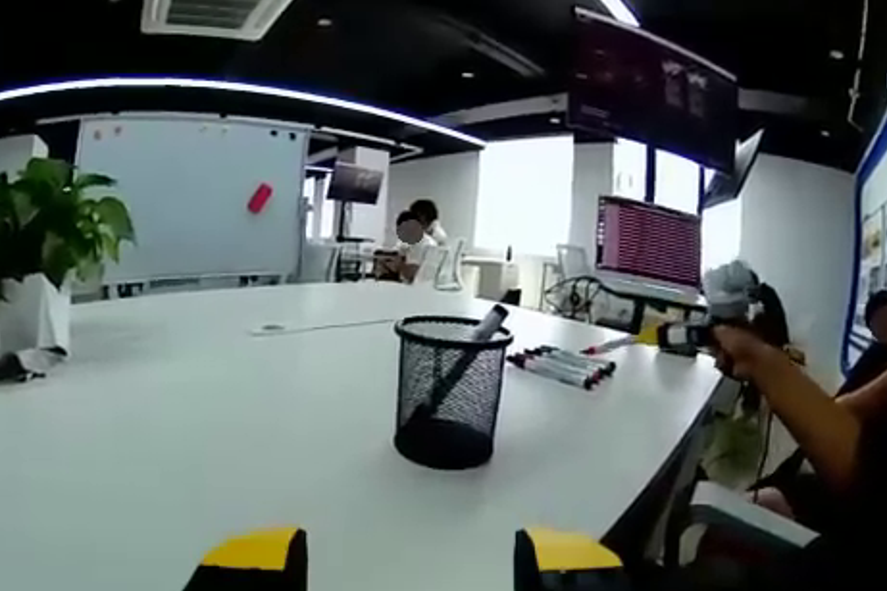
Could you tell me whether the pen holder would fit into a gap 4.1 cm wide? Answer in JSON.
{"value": false}

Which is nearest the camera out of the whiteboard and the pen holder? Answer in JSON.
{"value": "pen holder"}

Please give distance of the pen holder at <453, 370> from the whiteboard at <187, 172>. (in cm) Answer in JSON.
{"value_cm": 136.2}

